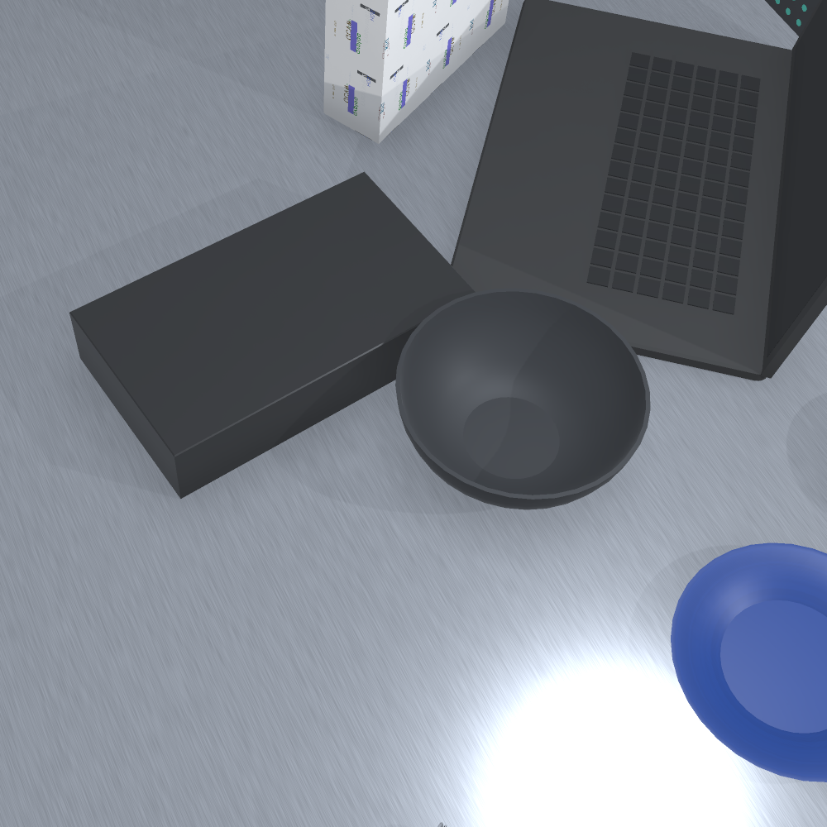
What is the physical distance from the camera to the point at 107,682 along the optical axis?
799mm

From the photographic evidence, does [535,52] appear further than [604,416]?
Yes

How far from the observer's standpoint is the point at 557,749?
0.796 m

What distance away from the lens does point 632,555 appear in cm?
87.3

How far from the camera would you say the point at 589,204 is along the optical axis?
1029 mm

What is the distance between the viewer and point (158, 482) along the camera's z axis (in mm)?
879

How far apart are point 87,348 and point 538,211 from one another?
0.361m

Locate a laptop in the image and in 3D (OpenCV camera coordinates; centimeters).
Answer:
(659,184), at (19.5, -18.2, 104.5)

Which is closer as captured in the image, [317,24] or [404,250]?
[404,250]

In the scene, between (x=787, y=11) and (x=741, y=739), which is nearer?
(x=741, y=739)

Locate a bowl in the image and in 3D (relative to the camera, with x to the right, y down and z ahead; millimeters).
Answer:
[522, 398], at (77, -11, 932)

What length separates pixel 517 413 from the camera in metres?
0.924

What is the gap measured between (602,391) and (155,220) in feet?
1.195

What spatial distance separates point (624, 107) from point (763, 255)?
179 mm

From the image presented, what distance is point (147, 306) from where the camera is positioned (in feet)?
2.925

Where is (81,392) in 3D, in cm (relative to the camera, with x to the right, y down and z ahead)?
(-23.0, -1.5, 91.4)

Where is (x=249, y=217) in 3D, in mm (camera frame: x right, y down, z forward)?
(-126, -150, 1013)

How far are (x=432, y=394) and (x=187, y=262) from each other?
193 millimetres

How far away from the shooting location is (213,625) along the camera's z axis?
0.825 meters
